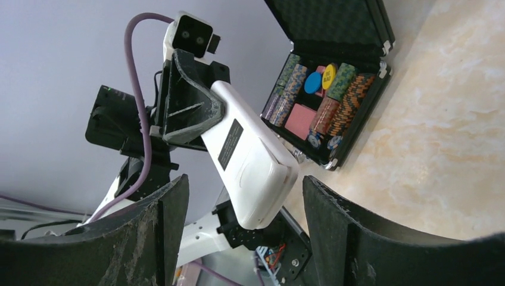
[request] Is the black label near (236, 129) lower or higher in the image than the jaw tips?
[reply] Higher
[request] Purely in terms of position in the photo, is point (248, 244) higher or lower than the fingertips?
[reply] Lower
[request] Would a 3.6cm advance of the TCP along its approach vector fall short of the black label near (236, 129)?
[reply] Yes
